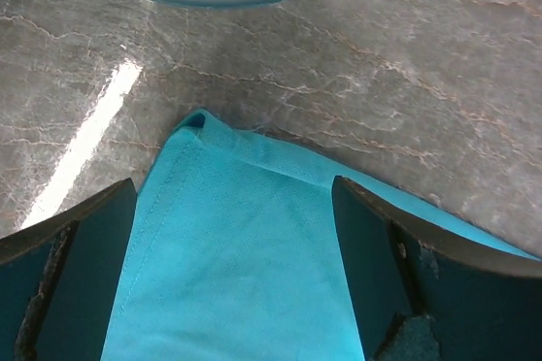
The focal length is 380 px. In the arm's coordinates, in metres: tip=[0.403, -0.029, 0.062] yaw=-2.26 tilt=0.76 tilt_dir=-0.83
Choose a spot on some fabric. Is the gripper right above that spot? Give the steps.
Fabric: at (232, 284)
Spot straight below the gripper: (220, 164)
Error right in the image ≈ 0.006 m
Error up in the image ≈ -0.069 m
Image right, in the arm's axes = (cos(yaw), sin(yaw)) = (cos(-2.26), sin(-2.26)) = (-0.636, -0.772)
Image up, in the arm's axes = (-sin(yaw), cos(yaw)) = (0.772, -0.636)
Move = error right × image right + error up × image up = 0.006 × (-0.636, -0.772) + (-0.069) × (0.772, -0.636) = (-0.057, 0.039) m
Goal = tip + move = (0.403, -0.029) + (-0.057, 0.039) = (0.346, 0.010) m
Length of the move = √((-0.057)² + 0.039²) = 0.069 m
Lined up (within 0.02 m)? 0.069 ≥ 0.02, so no
